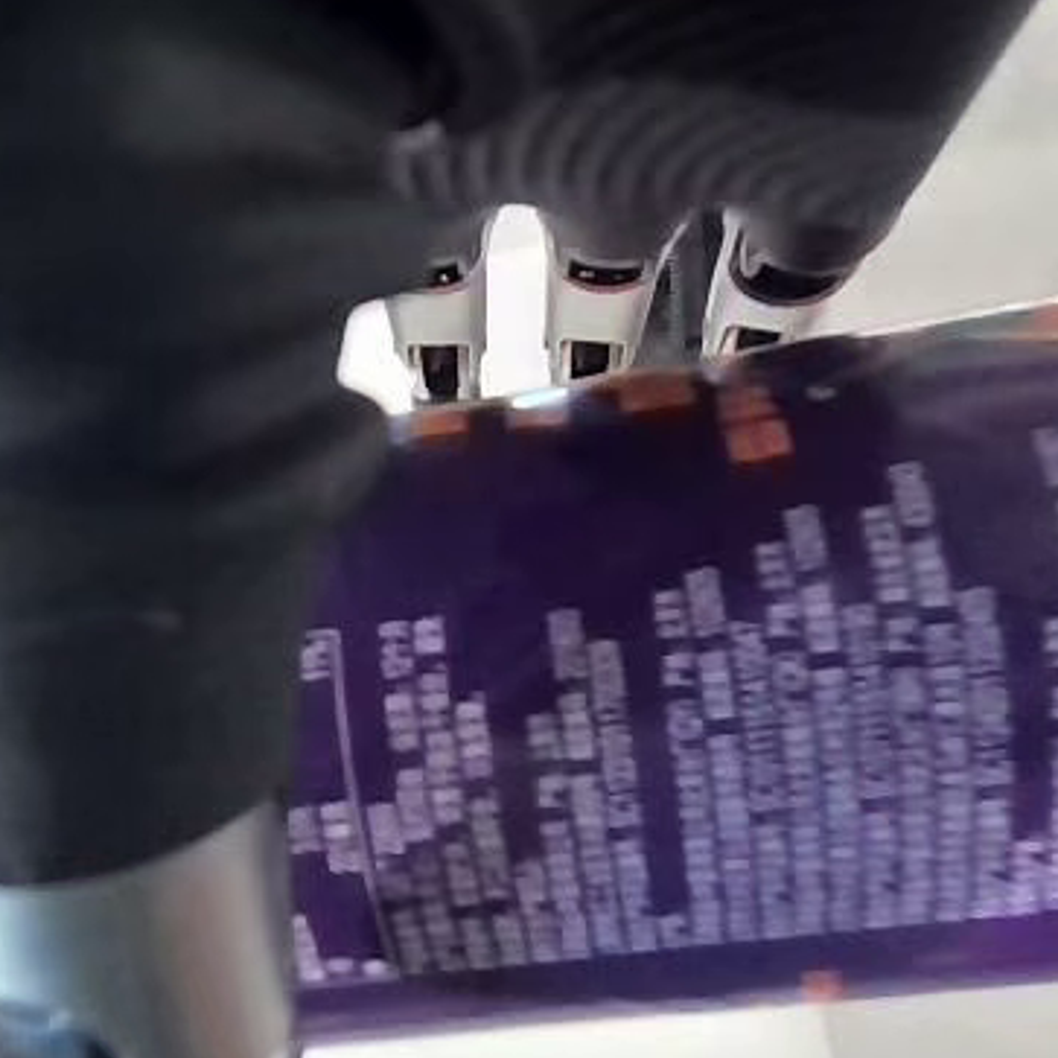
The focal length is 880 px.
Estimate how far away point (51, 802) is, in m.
0.06
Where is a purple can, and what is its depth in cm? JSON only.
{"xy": [957, 651], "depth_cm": 8.0}
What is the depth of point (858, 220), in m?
0.09
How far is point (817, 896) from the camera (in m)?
0.09
